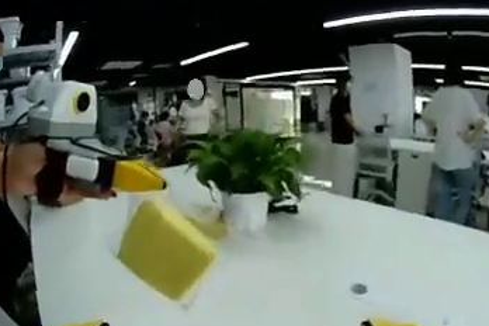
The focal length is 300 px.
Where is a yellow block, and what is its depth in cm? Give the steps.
Pixel: (166, 249)
Endpoints: (129, 218), (200, 280)
Size in pixels = sqrt((200 - 129)^2 + (280 - 218)^2) = 94 px
Actual size ≈ 9.2 cm
Distance = focal length * actual size / size in pixels = 300 * 9.2 / 94 = 29.4 cm
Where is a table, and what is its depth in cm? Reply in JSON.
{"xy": [458, 314], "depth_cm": 44.3}
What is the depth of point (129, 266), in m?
0.28
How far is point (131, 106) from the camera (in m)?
5.64
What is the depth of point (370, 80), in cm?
491.1
